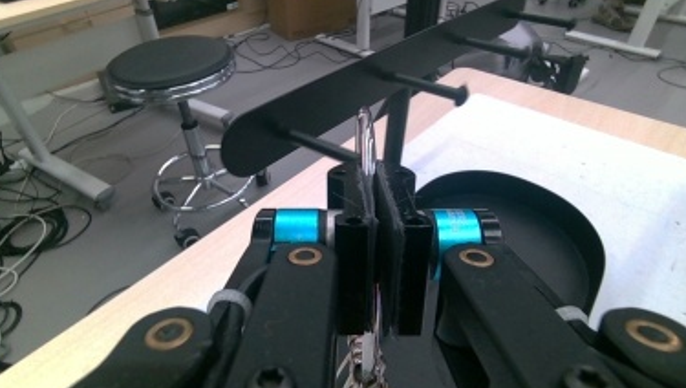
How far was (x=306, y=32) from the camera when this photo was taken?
245.3 cm

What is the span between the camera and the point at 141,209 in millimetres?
1299

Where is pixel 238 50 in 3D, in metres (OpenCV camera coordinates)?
(-0.621, -0.854, 2.337)

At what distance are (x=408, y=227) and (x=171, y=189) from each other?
1410mm

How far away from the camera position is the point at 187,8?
7.697ft

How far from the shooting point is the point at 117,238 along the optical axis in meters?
1.204

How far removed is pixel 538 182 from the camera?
1.349ft

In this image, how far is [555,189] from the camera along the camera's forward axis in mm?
403

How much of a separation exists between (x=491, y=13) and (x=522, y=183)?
0.176 m

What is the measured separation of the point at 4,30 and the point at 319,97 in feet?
3.571

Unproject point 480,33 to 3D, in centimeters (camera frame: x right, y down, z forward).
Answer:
(8.2, -9.6, 23.9)

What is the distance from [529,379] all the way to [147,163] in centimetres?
164.0

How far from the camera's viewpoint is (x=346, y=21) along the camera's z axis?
2.540 metres

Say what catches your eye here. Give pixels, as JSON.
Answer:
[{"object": "silver metal key ring", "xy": [366, 147]}]

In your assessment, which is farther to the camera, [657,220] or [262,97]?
[262,97]

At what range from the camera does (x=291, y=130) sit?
5.87 inches

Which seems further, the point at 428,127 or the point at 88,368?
the point at 428,127

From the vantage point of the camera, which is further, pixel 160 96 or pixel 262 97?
pixel 262 97
